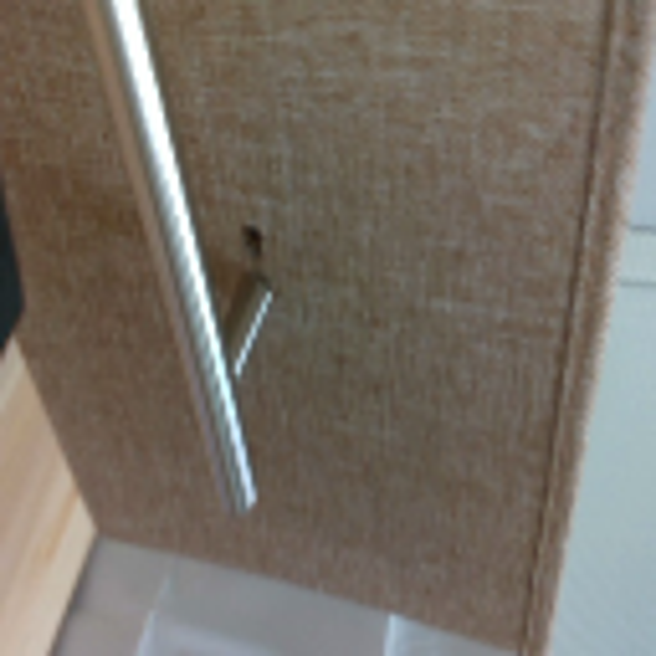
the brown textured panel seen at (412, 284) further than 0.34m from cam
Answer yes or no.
no
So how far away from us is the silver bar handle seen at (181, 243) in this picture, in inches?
Estimated at 5.7in.
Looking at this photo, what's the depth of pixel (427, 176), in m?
Close to 0.153m.
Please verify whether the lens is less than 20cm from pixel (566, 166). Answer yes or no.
yes
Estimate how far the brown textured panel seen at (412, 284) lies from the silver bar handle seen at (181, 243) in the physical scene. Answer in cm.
About 6.2cm, straight-line.
